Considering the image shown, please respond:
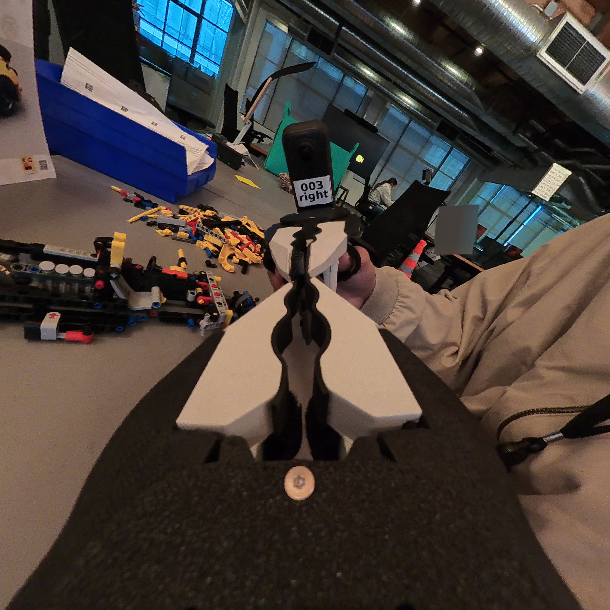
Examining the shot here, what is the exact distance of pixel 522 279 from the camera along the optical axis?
36.9cm

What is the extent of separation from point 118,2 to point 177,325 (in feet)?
5.364

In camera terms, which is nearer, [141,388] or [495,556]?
[495,556]

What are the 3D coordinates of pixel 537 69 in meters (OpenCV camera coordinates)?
(2.458, -2.498, 2.710)

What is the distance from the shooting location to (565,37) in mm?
2452

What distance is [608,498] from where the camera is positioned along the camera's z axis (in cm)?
17.8

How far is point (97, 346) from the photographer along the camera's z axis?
0.652 feet

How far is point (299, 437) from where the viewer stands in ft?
0.708

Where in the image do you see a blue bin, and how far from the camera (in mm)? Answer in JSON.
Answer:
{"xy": [115, 141], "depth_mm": 408}

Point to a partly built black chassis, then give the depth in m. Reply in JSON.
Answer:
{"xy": [99, 290], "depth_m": 0.197}

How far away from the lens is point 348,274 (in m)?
0.266

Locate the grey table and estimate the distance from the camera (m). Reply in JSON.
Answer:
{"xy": [83, 379], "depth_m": 0.176}

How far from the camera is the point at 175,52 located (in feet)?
15.867

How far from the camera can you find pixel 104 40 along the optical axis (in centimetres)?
101.6

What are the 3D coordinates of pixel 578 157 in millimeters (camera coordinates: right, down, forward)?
(4334, -2342, 4053)

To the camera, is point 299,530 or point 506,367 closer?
point 299,530

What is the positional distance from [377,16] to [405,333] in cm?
541.4

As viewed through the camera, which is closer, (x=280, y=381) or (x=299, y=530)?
(x=299, y=530)

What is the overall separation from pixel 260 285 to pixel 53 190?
29.2 centimetres

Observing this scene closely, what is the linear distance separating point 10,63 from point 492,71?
5.598 metres
